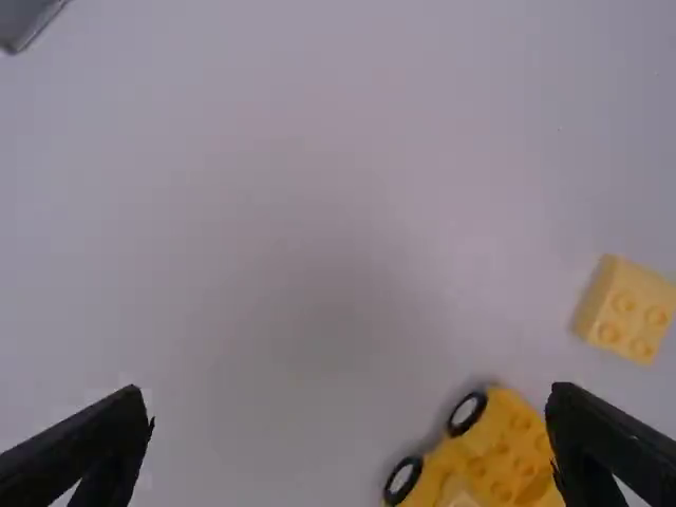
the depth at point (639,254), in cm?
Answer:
21.7 centimetres
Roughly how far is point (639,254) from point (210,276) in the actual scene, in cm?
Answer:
23.4 centimetres
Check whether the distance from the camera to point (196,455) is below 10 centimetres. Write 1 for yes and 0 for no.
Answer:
0
